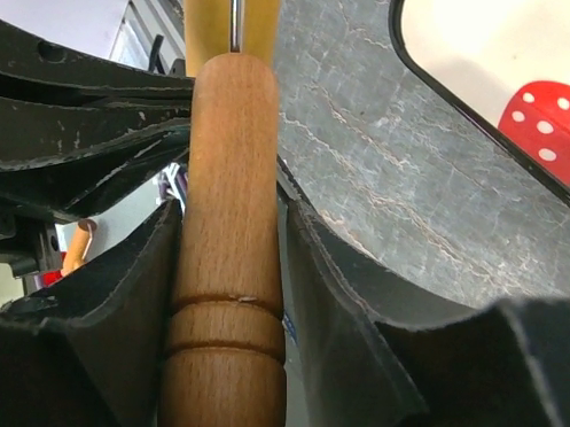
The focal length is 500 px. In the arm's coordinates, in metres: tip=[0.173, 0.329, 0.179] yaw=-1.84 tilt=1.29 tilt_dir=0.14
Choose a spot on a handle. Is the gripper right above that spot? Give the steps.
Handle: pixel (221, 387)
Spot straight below the gripper: (518, 225)
Offset right in the picture ≈ 0.035 m, ignoring height (the point only appears left of the landing spot because of the viewpoint)
Offset up in the picture ≈ -0.039 m
Picture right, in the arm's axes = (cos(yaw), sin(yaw)) = (cos(-1.84), sin(-1.84)) = (-0.266, -0.964)
Picture up, in the arm's axes = (-sin(yaw), cos(yaw)) = (0.964, -0.266)
Move = offset right × picture right + offset up × picture up = 0.035 × (-0.266, -0.964) + (-0.039) × (0.964, -0.266) = (-0.047, -0.023) m
New position = tip + move = (0.173, 0.329) + (-0.047, -0.023) = (0.126, 0.306) m
Length of the move = √((-0.047)² + (-0.023)²) = 0.052 m
Lined up (within 0.02 m)? 0.052 ≥ 0.02, so no
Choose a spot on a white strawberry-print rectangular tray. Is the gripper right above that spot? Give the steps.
White strawberry-print rectangular tray: pixel (560, 13)
Spot straight below the gripper: (518, 225)
Offset right in the picture ≈ 0.033 m
Offset up in the picture ≈ 0.101 m
Picture right, in the arm's axes = (cos(yaw), sin(yaw)) = (cos(-1.84), sin(-1.84)) = (-0.266, -0.964)
Picture up, in the arm's axes = (-sin(yaw), cos(yaw)) = (0.964, -0.266)
Move = offset right × picture right + offset up × picture up = 0.033 × (-0.266, -0.964) + 0.101 × (0.964, -0.266) = (0.089, -0.059) m
New position = tip + move = (0.173, 0.329) + (0.089, -0.059) = (0.262, 0.270) m
Length of the move = √(0.089² + (-0.059)²) = 0.107 m
Lined up (within 0.02 m)? 0.107 ≥ 0.02, so no
